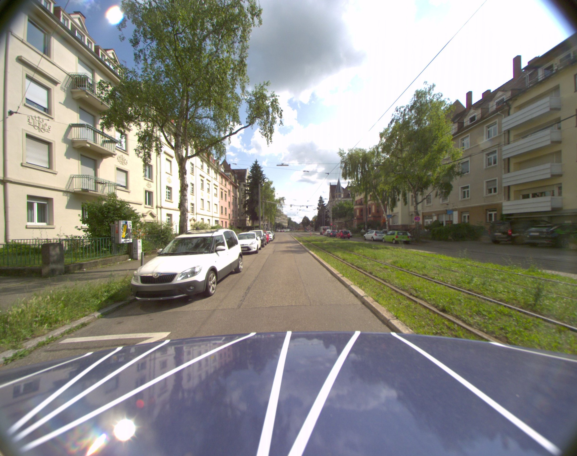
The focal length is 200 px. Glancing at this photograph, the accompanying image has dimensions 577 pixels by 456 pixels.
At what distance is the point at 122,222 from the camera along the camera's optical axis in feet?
34.0

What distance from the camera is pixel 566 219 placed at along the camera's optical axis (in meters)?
17.1

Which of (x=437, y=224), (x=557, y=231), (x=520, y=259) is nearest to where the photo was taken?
(x=520, y=259)

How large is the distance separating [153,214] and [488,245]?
1245 inches

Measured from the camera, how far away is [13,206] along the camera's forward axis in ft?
33.2

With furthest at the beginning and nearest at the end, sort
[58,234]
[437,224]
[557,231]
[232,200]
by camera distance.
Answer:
[232,200] → [437,224] → [557,231] → [58,234]

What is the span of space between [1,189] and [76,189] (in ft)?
11.6

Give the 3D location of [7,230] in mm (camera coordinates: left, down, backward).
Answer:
(13689, 15, -9821)

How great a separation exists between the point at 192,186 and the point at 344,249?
25.6m

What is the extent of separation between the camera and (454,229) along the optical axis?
2122cm

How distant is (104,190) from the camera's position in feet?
50.0

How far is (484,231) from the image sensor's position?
21356mm

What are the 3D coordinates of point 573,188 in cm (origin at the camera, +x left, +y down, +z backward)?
(-2304, -341, -1641)

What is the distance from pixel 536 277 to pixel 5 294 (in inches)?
600

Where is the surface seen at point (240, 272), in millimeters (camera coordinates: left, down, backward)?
(1803, 1550, -7440)

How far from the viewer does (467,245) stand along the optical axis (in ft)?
59.5

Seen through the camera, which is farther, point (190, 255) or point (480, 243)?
point (480, 243)

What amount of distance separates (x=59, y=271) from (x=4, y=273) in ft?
5.00

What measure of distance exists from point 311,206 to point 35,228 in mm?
38901

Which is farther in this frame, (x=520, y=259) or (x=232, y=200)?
(x=232, y=200)

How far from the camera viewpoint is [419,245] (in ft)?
66.7

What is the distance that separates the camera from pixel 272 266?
9.06 m
